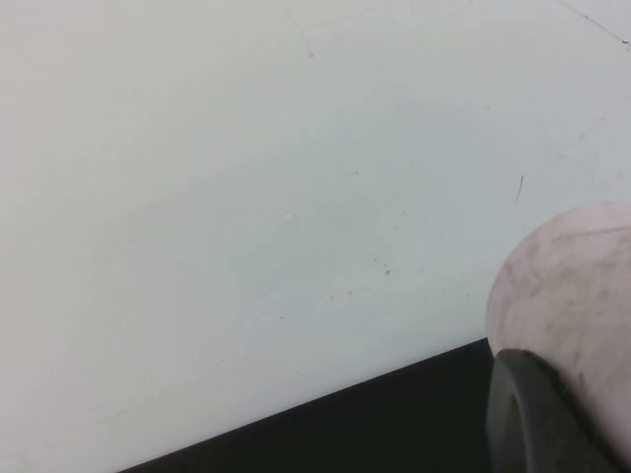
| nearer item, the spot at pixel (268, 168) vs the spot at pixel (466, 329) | The spot at pixel (268, 168). |
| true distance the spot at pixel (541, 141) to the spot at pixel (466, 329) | 20.3 cm. |
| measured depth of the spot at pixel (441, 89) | 48.0 cm. |
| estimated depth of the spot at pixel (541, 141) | 52.6 cm. |
